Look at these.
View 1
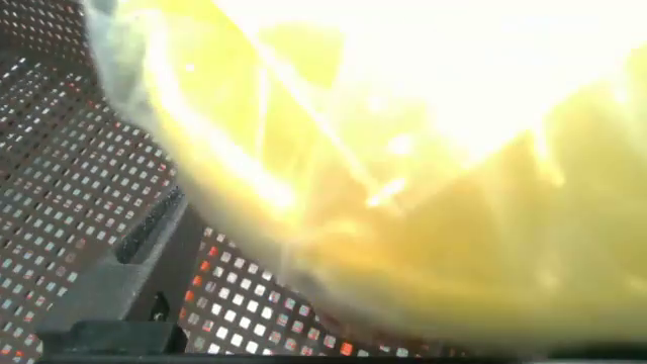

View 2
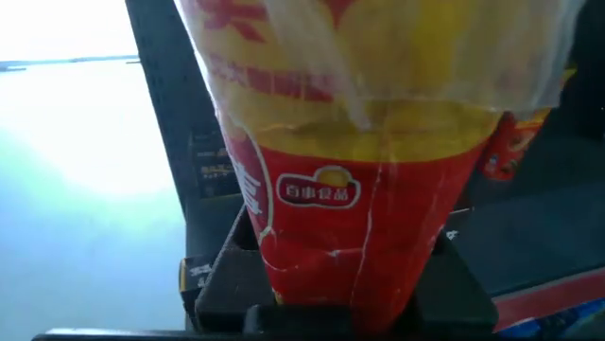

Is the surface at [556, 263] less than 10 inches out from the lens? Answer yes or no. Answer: No
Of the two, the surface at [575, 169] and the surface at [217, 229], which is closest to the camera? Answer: The surface at [217, 229], I think.
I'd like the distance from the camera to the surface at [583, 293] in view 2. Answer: Approximately 17.9 inches.
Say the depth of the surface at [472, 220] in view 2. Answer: Looks like 19.5 inches.
